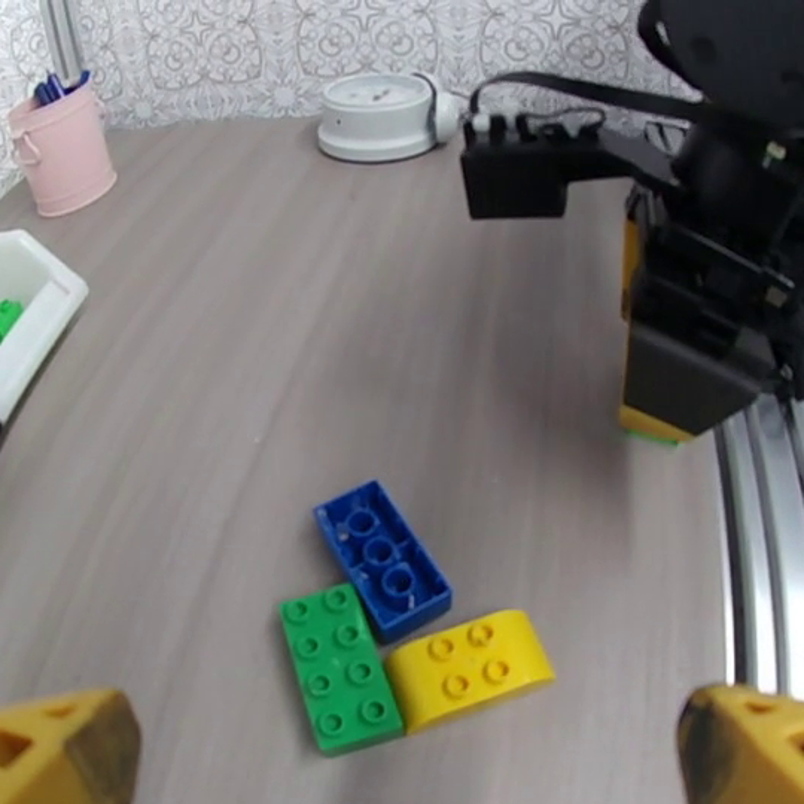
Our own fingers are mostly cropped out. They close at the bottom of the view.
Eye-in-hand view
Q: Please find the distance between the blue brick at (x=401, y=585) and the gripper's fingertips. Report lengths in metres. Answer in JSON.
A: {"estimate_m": 0.163}
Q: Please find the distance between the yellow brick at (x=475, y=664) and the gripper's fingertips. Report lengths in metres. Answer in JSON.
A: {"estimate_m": 0.138}
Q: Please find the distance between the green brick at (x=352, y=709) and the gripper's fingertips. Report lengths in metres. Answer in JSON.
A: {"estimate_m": 0.134}
